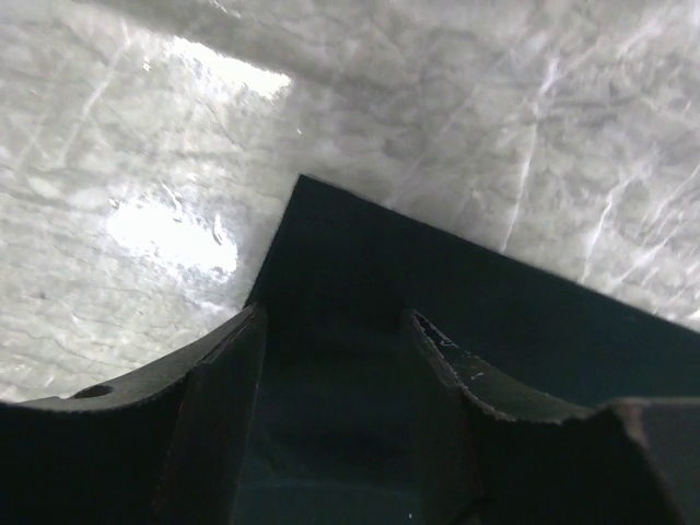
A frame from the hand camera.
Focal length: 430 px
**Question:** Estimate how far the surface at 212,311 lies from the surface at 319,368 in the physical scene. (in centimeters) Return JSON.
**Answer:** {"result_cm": 4.5}

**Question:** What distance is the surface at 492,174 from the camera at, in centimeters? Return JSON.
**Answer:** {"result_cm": 14.3}

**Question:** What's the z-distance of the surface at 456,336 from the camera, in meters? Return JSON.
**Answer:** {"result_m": 0.162}

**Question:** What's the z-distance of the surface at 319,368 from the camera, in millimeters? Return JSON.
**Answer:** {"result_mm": 163}

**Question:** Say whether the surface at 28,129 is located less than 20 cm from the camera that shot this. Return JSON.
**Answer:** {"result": true}

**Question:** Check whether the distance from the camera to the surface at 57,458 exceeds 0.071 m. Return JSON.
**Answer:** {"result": false}

